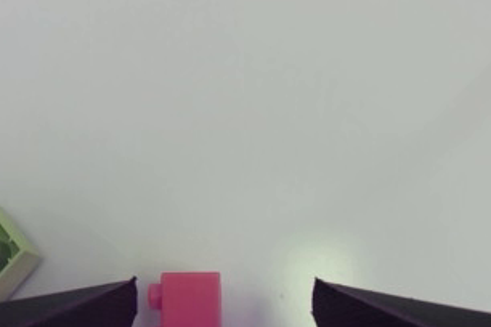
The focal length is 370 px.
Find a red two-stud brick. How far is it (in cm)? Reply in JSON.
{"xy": [191, 319], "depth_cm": 10.9}
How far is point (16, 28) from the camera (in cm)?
17.5
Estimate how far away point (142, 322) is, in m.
0.137
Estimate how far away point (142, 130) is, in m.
0.161
